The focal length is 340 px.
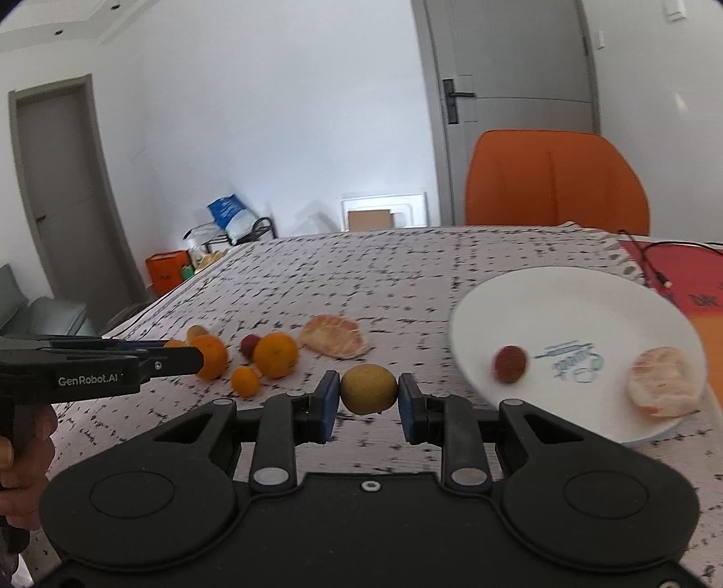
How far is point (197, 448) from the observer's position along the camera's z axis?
62mm

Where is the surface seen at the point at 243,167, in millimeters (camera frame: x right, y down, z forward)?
(-794, -813, 1879)

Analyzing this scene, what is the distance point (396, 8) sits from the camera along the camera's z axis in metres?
1.222

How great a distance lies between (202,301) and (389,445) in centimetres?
35.5

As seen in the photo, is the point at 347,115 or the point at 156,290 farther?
the point at 156,290

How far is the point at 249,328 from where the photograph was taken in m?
0.348

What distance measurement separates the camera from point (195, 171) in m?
1.959

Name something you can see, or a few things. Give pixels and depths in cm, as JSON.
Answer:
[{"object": "red lychee", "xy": [511, 364], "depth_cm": 21.4}, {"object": "yellow-brown round fruit", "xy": [368, 388], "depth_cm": 12.0}, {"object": "white plate", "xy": [565, 299], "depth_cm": 27.5}]

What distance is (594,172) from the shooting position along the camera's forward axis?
0.642m

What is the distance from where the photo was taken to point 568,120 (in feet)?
4.252

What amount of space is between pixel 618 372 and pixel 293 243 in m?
0.539

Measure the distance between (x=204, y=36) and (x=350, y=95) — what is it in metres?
1.116

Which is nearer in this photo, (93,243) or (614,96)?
(614,96)

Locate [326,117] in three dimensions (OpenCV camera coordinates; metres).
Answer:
(-0.240, -0.973, 1.618)

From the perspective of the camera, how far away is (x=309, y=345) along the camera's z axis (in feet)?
0.992

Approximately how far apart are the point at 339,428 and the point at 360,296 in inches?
6.91

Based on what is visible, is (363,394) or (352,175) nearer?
(363,394)

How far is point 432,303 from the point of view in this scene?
339 mm
